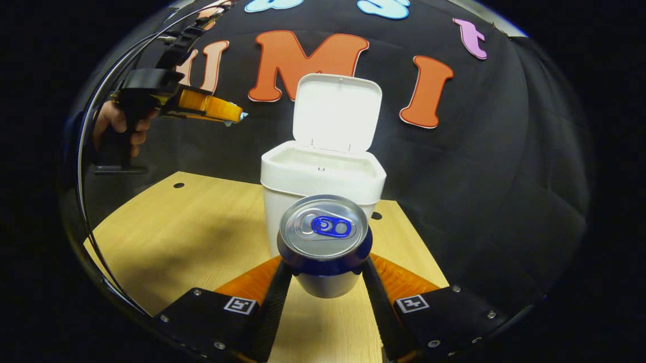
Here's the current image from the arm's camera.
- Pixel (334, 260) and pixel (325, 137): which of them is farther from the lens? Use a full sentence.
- Seen from the camera, of pixel (334, 260) and pixel (325, 137) the further one is pixel (325, 137).
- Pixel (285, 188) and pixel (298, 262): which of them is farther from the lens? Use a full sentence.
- Seen from the camera, of pixel (285, 188) and pixel (298, 262) the further one is pixel (285, 188).
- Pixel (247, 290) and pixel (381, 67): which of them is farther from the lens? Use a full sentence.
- Seen from the camera, of pixel (247, 290) and pixel (381, 67) the further one is pixel (381, 67).
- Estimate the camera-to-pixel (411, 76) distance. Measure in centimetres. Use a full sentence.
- From where the picture was taken, pixel (411, 76) is about 41.9 centimetres away.
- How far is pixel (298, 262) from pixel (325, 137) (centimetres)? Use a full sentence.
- Measured point to point, pixel (298, 262) and pixel (325, 137) are 35.4 centimetres apart.
